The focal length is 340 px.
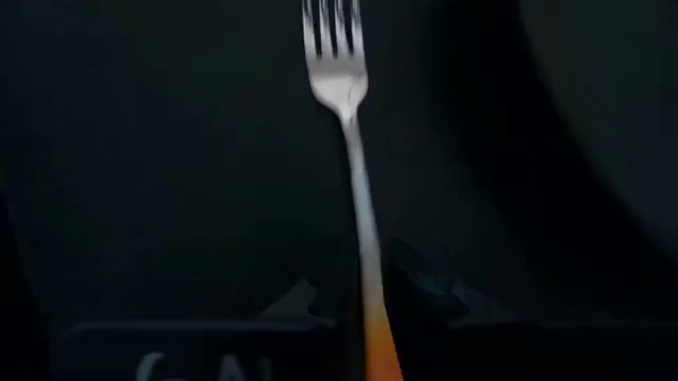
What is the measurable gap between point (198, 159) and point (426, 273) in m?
0.102

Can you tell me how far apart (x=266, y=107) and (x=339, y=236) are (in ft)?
0.201

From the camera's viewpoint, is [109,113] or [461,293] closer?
[461,293]

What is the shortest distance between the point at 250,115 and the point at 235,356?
0.121 meters

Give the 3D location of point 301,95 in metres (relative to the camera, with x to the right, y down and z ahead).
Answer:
(-0.017, -0.041, 0.143)

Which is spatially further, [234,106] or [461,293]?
[234,106]

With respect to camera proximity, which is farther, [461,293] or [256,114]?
[256,114]

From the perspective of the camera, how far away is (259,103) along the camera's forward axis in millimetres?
142

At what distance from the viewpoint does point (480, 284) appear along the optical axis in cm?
13.3

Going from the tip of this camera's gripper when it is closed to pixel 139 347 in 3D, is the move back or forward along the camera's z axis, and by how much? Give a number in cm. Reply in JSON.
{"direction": "back", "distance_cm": 7.6}

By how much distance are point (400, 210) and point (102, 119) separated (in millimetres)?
121

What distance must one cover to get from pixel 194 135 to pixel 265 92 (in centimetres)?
3.4

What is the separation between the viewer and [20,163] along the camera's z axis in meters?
0.119

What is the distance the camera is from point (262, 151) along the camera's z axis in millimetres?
140

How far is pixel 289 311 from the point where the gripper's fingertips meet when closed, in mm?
53

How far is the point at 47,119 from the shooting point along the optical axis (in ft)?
0.403

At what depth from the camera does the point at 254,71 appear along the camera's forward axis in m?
0.143

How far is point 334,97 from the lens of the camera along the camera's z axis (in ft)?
0.458

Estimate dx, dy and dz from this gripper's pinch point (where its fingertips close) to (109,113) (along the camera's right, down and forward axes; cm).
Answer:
(-9.9, -5.0, 2.0)

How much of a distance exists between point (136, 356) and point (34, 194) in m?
0.124

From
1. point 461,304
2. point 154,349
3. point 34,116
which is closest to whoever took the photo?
point 154,349

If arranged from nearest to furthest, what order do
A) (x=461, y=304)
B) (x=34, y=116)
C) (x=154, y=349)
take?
(x=154, y=349) < (x=461, y=304) < (x=34, y=116)

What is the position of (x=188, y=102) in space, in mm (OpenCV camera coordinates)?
(-62, -37, 138)

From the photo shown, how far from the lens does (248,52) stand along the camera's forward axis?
0.469 ft

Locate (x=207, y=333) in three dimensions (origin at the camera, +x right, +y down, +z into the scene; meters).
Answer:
(-0.013, 0.014, 0.033)

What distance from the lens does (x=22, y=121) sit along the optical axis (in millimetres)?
119
